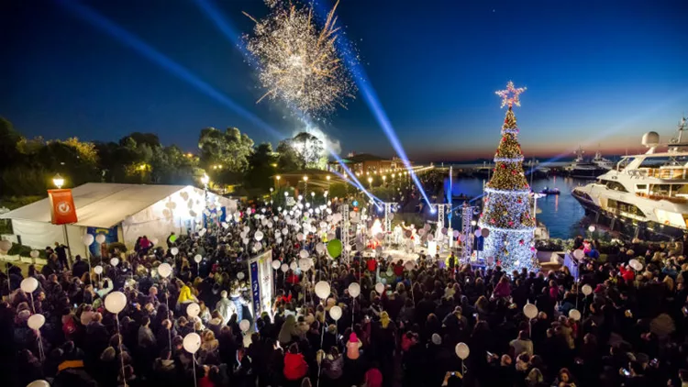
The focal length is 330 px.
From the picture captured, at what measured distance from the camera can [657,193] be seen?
20828 millimetres

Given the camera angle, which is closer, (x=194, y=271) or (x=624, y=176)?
(x=194, y=271)

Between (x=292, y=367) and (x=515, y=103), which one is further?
(x=515, y=103)

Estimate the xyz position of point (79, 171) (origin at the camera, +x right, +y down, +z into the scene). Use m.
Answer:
(-21.60, -1.76, 26.73)

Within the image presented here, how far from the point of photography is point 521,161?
10.4 m

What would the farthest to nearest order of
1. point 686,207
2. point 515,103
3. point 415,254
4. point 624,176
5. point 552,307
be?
point 624,176, point 686,207, point 415,254, point 515,103, point 552,307

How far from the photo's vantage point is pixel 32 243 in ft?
47.3

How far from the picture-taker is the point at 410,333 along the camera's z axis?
546cm

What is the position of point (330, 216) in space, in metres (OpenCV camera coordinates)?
(-0.62, 1.09, 15.33)

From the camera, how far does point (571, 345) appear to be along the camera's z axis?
17.7ft

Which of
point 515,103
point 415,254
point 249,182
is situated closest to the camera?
point 515,103

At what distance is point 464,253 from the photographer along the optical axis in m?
12.3

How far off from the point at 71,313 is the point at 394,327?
20.0 feet

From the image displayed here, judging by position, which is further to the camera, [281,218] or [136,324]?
[281,218]

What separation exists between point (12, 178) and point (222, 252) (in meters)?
22.5

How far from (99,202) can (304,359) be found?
47.8 ft

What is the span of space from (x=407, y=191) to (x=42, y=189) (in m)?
36.2

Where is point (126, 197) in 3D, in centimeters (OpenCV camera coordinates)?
(-995, 19, 1497)

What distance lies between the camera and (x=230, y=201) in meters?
18.3

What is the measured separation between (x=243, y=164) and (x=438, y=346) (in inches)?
1639

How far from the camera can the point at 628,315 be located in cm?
623

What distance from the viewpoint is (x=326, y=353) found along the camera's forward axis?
5398mm

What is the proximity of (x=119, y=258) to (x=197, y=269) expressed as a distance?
9.08 ft
